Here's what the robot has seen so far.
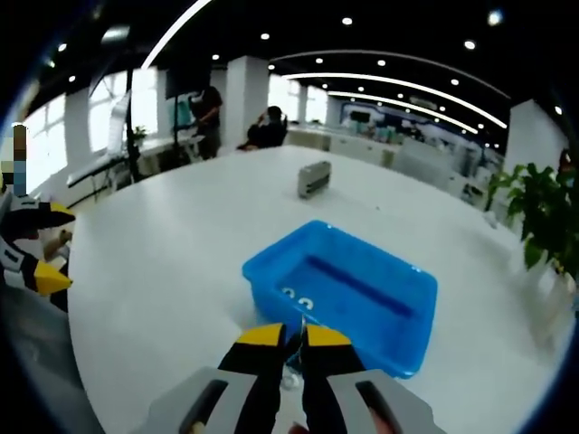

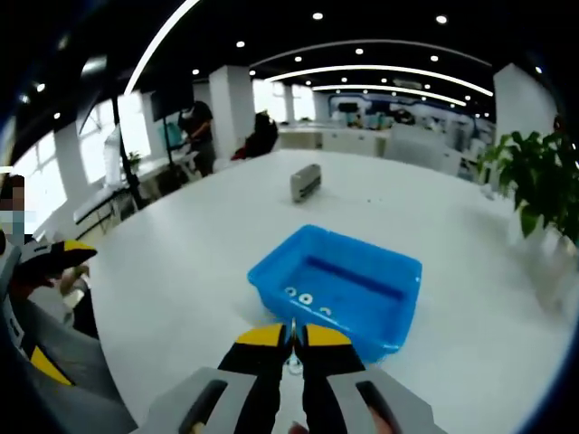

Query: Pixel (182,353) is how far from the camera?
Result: The depth is 0.16 m.
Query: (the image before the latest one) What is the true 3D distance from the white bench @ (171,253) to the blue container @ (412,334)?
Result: Approximately 0.32 m.
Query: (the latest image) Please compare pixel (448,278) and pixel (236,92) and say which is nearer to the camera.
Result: pixel (448,278)
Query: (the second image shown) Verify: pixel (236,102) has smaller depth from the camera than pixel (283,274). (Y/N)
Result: N.
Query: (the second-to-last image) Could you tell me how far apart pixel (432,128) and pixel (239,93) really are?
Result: 4.54 m
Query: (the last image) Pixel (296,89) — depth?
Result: Maybe 4.51 m.
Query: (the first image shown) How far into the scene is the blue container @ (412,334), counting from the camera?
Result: I'd estimate 0.14 m.
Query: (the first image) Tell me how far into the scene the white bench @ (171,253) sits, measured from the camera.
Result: 0.24 m or so.
